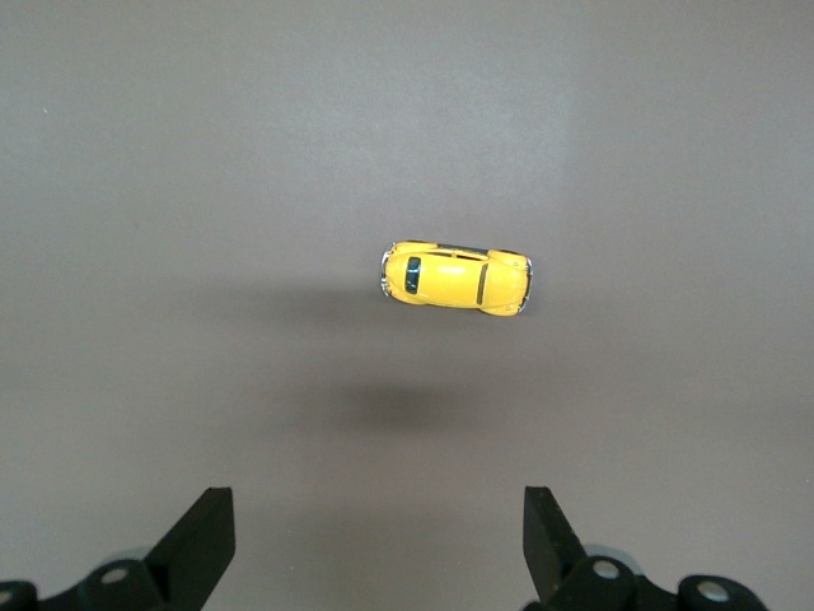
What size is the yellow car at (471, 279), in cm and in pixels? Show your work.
True size ≈ 11.0 cm
Opposite edges: (382, 270), (530, 285)
Apparent size = √((530 − 382)² + (285 − 270)²) = 149 px
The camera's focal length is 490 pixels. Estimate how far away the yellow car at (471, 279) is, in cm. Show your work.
Depth = focal length × true size / apparent size = 490 × 11.0 / 149 = 36.2 cm
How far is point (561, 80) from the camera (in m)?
0.350
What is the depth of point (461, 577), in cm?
43.1
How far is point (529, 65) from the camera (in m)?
0.348
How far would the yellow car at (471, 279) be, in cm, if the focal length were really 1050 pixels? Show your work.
Depth = focal length × true size / apparent size = 1050 × 11.0 / 149 = 77.5 cm
